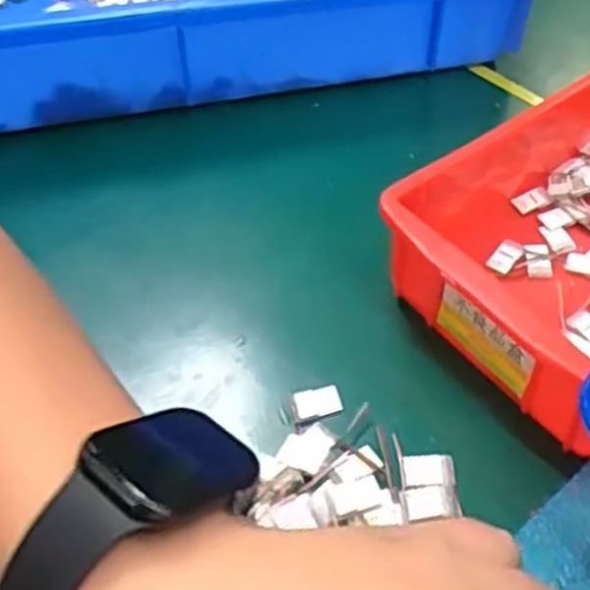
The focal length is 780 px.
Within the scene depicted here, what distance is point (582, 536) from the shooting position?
0.287m

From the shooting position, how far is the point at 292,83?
0.464m

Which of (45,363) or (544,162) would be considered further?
(544,162)

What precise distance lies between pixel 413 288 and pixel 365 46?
169 millimetres

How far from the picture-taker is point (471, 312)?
33.8cm

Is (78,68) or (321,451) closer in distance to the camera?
(321,451)

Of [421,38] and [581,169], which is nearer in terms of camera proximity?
[581,169]

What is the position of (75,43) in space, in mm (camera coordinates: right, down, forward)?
(-108, -126, 399)

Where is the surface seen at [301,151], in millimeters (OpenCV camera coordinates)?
(4, -82, 444)

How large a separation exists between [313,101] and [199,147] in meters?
0.079

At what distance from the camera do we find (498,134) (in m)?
0.359

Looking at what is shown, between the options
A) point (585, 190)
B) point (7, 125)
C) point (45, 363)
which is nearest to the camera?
point (45, 363)

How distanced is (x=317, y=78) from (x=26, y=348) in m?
0.242

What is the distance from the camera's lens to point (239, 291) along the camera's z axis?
0.408 m

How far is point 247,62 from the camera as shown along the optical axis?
43.9 centimetres

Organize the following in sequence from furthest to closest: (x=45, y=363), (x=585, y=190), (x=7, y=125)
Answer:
(x=7, y=125) → (x=585, y=190) → (x=45, y=363)

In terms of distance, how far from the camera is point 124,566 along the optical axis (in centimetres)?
22.8

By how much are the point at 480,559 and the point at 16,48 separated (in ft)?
1.022

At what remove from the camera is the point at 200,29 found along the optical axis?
40.5 centimetres

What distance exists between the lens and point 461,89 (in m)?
0.482

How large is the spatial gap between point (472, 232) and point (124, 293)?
0.560ft

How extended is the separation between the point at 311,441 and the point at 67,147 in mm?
222

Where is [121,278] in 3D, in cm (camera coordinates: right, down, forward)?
(-8.0, -1.1, 40.3)
